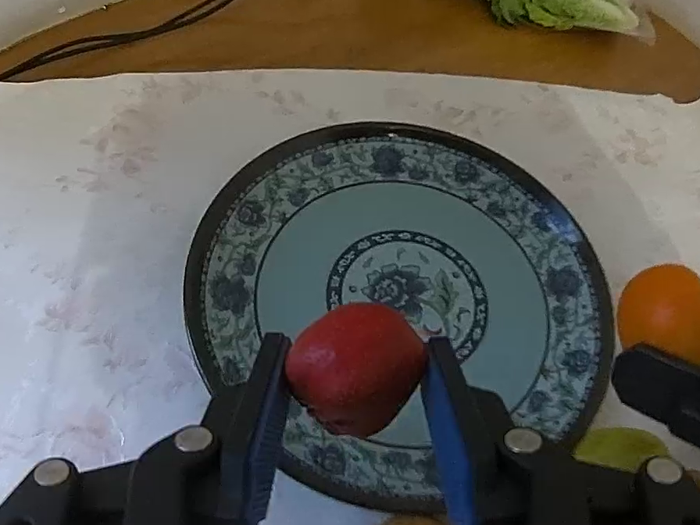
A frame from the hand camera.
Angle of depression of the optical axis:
55°
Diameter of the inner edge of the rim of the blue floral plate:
6 inches
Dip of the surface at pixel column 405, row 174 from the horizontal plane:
17°
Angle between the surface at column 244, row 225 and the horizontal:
28°
